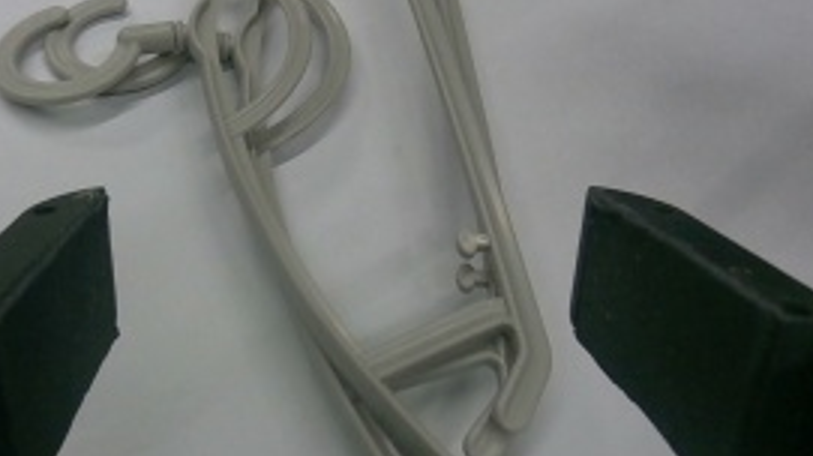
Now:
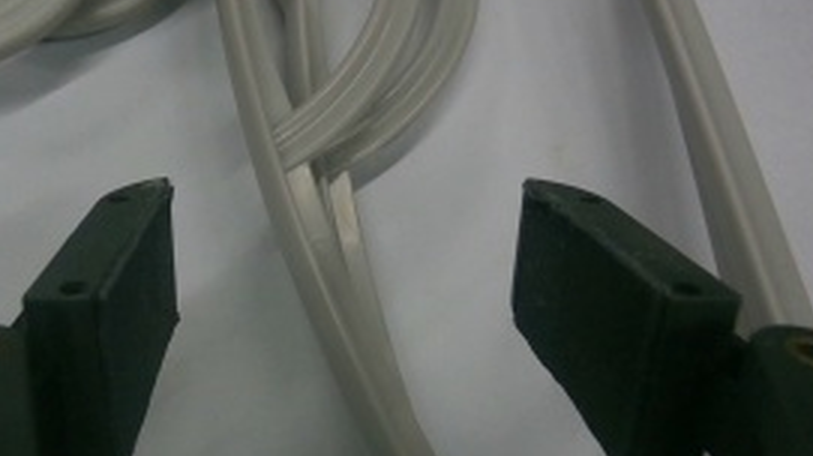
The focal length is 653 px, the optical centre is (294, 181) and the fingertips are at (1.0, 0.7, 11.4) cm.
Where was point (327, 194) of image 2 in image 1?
[256, 160]
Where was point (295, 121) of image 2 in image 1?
[238, 115]
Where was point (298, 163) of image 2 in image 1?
[237, 134]
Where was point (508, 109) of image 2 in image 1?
[370, 128]
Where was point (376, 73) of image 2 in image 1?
[283, 91]
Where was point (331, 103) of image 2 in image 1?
[259, 105]
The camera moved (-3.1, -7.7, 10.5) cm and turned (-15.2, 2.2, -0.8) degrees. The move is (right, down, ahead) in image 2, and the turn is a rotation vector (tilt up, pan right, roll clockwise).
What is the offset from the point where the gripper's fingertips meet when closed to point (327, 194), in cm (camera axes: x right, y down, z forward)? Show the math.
In image 1: (256, 160)
Lens distortion: small
With the camera's turn undone = (256, 160) rotated by (15.2, -2.2, 0.8) degrees = (230, -20)
Shift in y = -20 - 194 = -214 px
Pixels from centre = -20 - 181 = -201 px
Depth = (focal length * move down - pixels from centre * move ahead) / shift = (653 * (-7.7) - (-201) * 10.5) / (-214) = (-5028.1 - (-2110.5)) / (-214) = -2917.6 / (-214) = 13.6 cm
Right of the camera = (x - centre x) * depth / focal length = (327 - 294) * 13.6 / 653 = 0.7 cm
Down from the camera = (y - centre y) * depth / focal length = (194 - 181) * 13.6 / 653 = 0.3 cm
Offset = (right, down, depth) - fingertips = (0.7, 0.3, 13.6) - (1.0, 0.7, 11.4) = (-0.3, -0.4, 2.2) cm
Between the fingers? no
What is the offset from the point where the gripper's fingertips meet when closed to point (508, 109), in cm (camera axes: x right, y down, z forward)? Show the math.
In image 1: (370, 128)
Lens distortion: small
With the camera's turn undone = (370, 128) rotated by (15.2, -2.2, 0.8) degrees = (350, -53)
Shift in y = -53 - 109 = -162 px
Pixels from centre = -53 - 181 = -234 px
Depth = (focal length * move down - pixels from centre * move ahead) / shift = (653 * (-7.7) - (-234) * 10.5) / (-162) = (-5028.1 - (-2457)) / (-162) = -2571.1 / (-162) = 15.9 cm
Right of the camera = (x - centre x) * depth / focal length = (508 - 294) * 15.9 / 653 = 5.2 cm
Down from the camera = (y - centre y) * depth / focal length = (109 - 181) * 15.9 / 653 = -1.8 cm
Offset = (right, down, depth) - fingertips = (5.2, -1.8, 15.9) - (1.0, 0.7, 11.4) = (4.2, -2.5, 4.5) cm
Between the fingers? no
